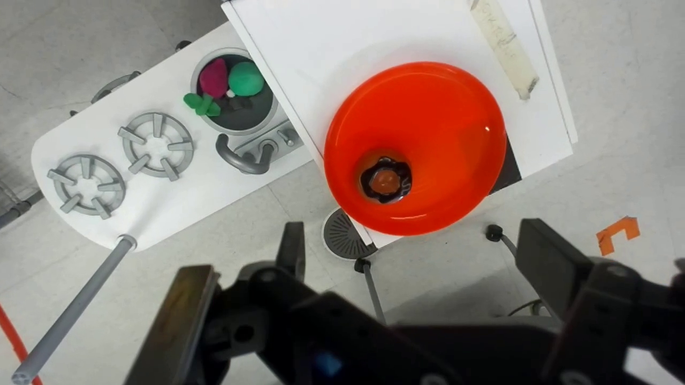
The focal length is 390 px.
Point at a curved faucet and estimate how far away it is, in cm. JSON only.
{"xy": [243, 161], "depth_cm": 64.1}
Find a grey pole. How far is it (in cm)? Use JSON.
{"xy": [81, 305], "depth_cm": 65.7}
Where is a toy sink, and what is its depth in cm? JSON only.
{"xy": [262, 114], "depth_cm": 78.2}
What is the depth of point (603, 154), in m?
1.329
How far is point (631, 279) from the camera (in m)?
0.111
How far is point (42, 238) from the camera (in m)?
1.326
